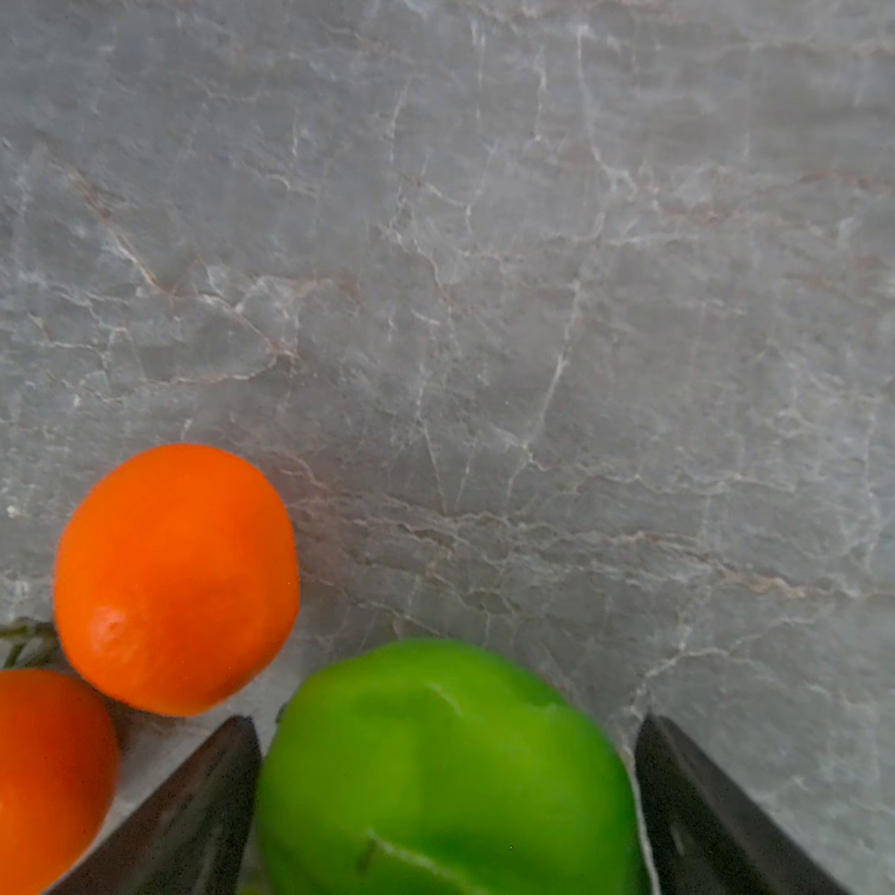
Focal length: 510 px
- how much to move the arm left or right and up or down so it lines up with the orange located at (176, 576)
- 4.5 centimetres left / 3.2 centimetres up
- Approach-axis distance from fingertips to the orange located at (176, 576), please.
- 0.6 centimetres
